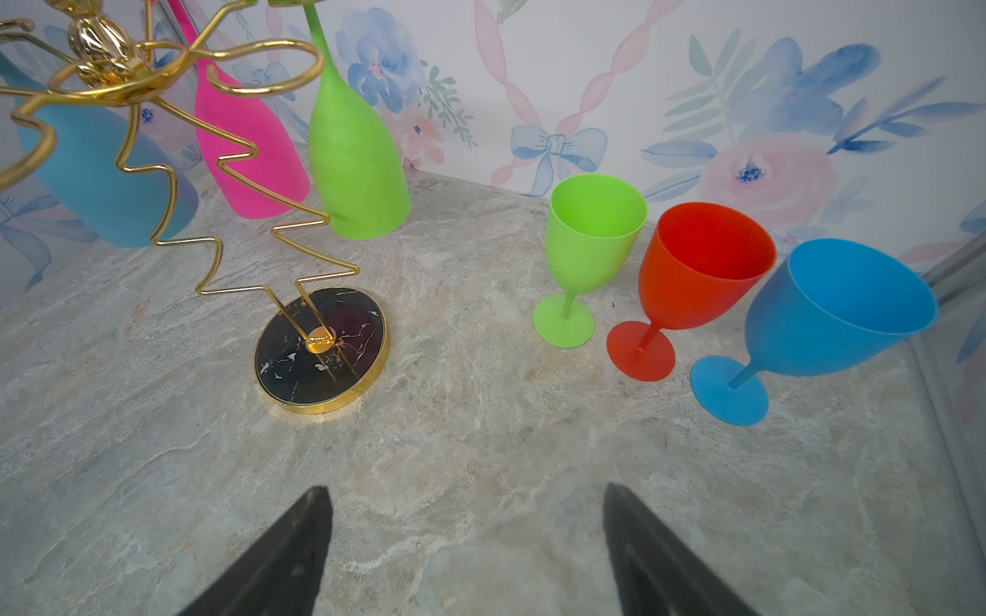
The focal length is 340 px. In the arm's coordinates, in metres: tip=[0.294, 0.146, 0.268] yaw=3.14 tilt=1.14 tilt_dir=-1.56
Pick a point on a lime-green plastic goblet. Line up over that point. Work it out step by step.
Lime-green plastic goblet: pixel (597, 216)
Going straight down, the gripper lands at: (473, 569)
Error right in the image ≈ 0.131 m
Error up in the image ≈ 0.257 m
Image right, in the arm's axes = (cos(yaw), sin(yaw)) = (cos(3.14), sin(3.14)) = (-1.000, 0.002)
Image up, in the arm's axes = (-sin(yaw), cos(yaw)) = (-0.002, -1.000)
Move = error right · image right + error up · image up = 0.131 · (-1.000, 0.002) + 0.257 · (-0.002, -1.000) = (-0.132, -0.257) m
Target = tip + move = (0.294, 0.146) + (-0.132, -0.257) = (0.162, -0.111) m
Distance to move = √((-0.132)² + (-0.257)²) = 0.289 m
Lined up to begin with (within 0.02 m)? 0.289 ≥ 0.02, so no
